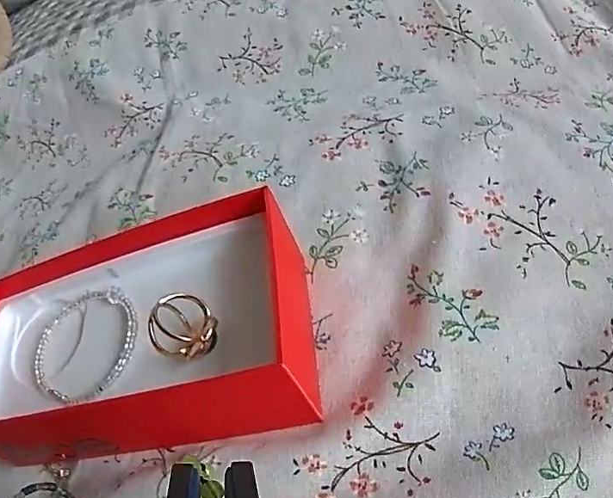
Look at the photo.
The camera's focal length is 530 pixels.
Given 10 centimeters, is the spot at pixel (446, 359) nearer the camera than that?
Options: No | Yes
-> No
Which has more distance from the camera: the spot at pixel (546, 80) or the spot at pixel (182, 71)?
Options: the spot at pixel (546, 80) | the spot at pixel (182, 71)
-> the spot at pixel (182, 71)
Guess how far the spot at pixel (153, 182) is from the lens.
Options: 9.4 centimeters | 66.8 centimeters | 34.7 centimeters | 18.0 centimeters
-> 34.7 centimeters
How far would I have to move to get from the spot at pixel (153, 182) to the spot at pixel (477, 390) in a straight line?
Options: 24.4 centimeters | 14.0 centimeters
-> 24.4 centimeters
